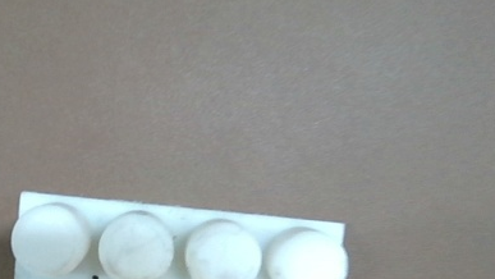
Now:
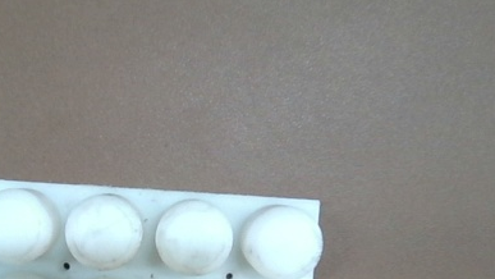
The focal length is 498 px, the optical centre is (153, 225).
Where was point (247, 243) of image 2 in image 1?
[274, 265]
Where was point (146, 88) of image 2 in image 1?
[179, 108]
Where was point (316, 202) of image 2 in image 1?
[341, 225]
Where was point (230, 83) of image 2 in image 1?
[262, 106]
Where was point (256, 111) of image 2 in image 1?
[286, 134]
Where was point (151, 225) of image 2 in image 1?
[180, 243]
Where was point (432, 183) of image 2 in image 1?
[454, 210]
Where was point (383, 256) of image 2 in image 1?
[402, 278]
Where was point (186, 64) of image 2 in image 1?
[219, 85]
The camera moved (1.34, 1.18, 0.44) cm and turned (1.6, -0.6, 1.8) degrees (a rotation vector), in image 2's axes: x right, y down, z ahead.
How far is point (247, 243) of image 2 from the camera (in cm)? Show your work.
Same point in image 1: (274, 265)
Lens distortion: small
Without the rotation = (274, 265) rotated by (-1.6, 0.6, -1.8) degrees = (281, 275)
Shift in x = 281 - 247 = 34 px
Pixels from centre = 281 - 153 = 128 px
Depth = (focal length × move right - pixels from centre × move ahead) / shift = (498 × 1.34 - 128 × 0.44) / 34 = (667.32 - 56.32) / 34 = 611 / 34 = 18.0 cm
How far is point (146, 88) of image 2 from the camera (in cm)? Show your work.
Same point in image 1: (179, 108)
Lens distortion: small
Without the rotation = (179, 108) rotated by (-1.6, 0.6, -1.8) degrees = (181, 122)
Shift in x = 181 - 146 = 35 px
Pixels from centre = 181 - 153 = 28 px
Depth = (focal length × move right - pixels from centre × move ahead) / shift = (498 × 1.34 - 28 × 0.44) / 35 = (667.32 - 12.32) / 35 = 655 / 35 = 18.7 cm
